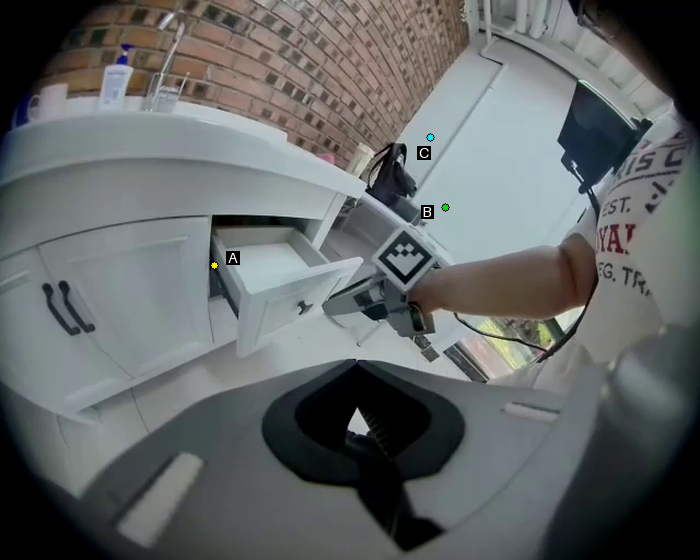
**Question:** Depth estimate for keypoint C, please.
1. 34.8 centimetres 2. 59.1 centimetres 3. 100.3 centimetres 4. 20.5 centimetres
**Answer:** 3.

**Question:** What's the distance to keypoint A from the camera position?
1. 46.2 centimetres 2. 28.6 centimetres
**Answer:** 2.

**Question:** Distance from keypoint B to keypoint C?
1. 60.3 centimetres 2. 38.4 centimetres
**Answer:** 1.

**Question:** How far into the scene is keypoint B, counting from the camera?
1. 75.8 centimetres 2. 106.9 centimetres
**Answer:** 2.

